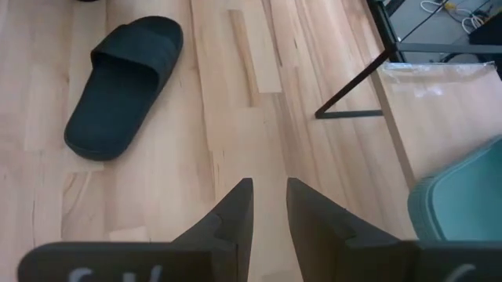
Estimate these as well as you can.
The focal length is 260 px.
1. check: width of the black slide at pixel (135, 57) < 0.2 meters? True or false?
true
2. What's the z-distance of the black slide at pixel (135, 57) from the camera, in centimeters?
roughly 32.6 centimeters
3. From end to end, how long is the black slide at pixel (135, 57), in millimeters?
roughly 225 millimeters
